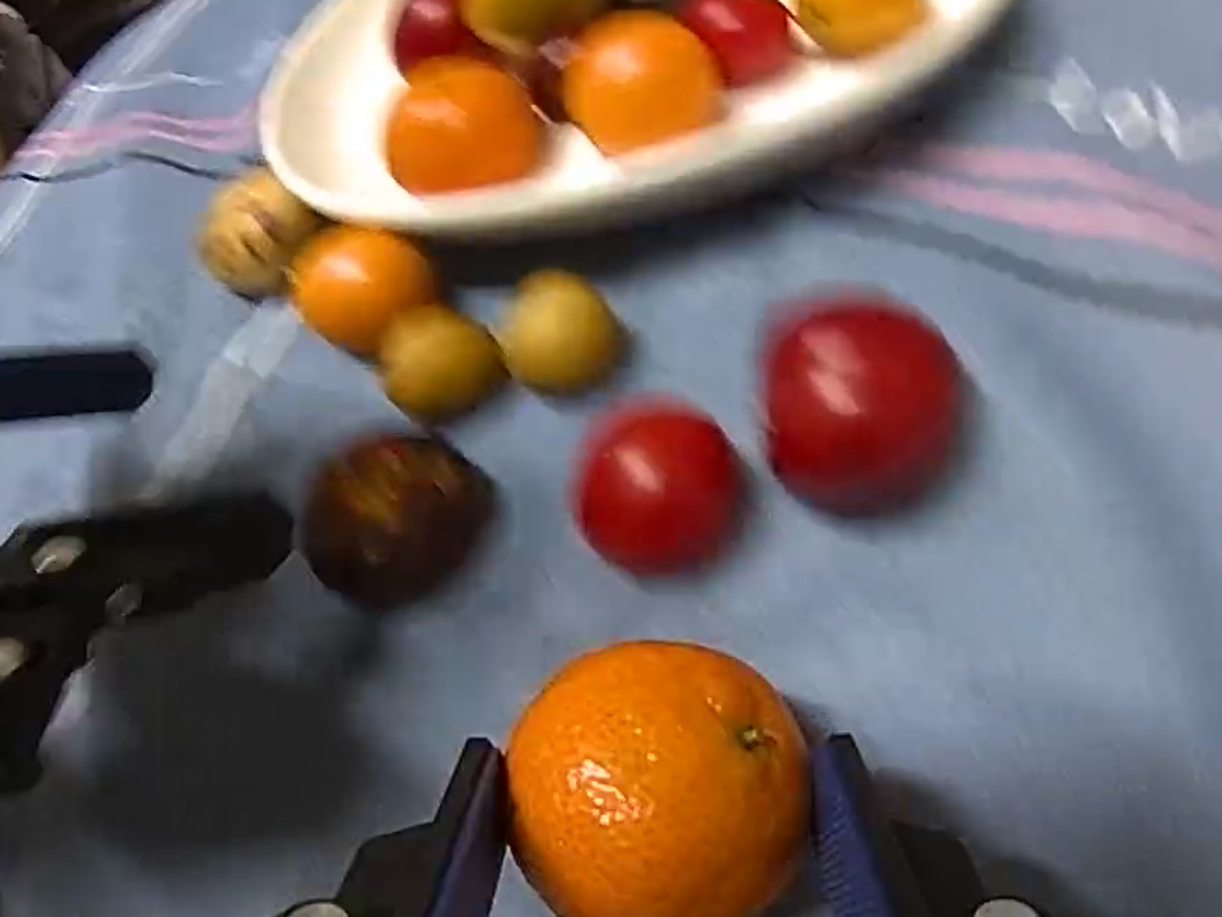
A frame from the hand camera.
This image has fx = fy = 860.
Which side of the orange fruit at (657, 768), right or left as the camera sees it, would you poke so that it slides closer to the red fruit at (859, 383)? left
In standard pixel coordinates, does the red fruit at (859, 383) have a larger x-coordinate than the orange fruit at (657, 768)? yes
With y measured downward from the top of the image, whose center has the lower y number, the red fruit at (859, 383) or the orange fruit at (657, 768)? the red fruit
